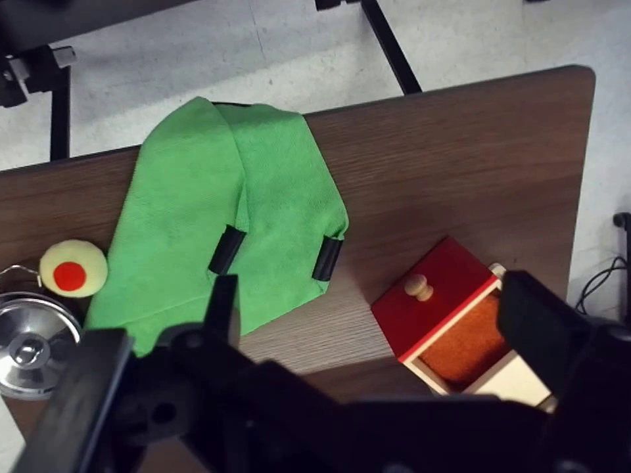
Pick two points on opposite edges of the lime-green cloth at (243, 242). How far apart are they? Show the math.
Actual span ≈ 19.2 cm
Edges: (123, 204), (315, 266)
Span in pixels = √((315 − 123)² + (266 − 204)²) = 202 px
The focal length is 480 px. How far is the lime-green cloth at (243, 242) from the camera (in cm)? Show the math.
Depth = focal length × actual span ÷ span in pixels = 480 × 19.2 ÷ 202 = 45.6 cm
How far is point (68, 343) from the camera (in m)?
0.47
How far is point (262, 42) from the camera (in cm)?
104.8
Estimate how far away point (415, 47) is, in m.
1.13
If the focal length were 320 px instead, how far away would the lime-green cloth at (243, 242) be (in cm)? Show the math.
Depth = focal length × actual span ÷ span in pixels = 320 × 19.2 ÷ 202 = 30.4 cm
